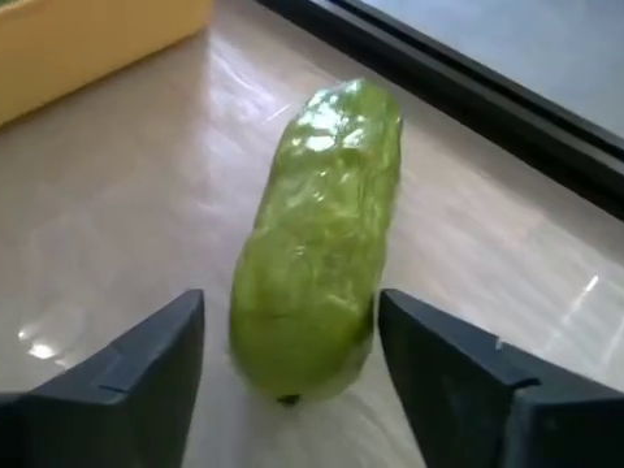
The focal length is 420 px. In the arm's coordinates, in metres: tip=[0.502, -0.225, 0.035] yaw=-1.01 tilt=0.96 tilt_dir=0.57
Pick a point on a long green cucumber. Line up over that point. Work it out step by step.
Long green cucumber: at (320, 216)
Where the gripper would land: (299, 307)
Gap right in the picture ≈ 0.006 m
Gap up in the picture ≈ 0.023 m
Picture right, in the arm's axes = (cos(yaw), sin(yaw)) = (cos(-1.01), sin(-1.01)) = (0.532, -0.847)
Picture up, in the arm's axes = (-sin(yaw), cos(yaw)) = (0.847, 0.532)
Move = gap right × picture right + gap up × picture up = 0.006 × (0.532, -0.847) + 0.023 × (0.847, 0.532) = (0.023, 0.007) m
Goal = tip + move = (0.502, -0.225) + (0.023, 0.007) = (0.525, -0.218) m
Distance to move = √(0.023² + 0.007²) = 0.024 m
Lined up already (within 0.02 m)? 0.024 ≥ 0.02, so no
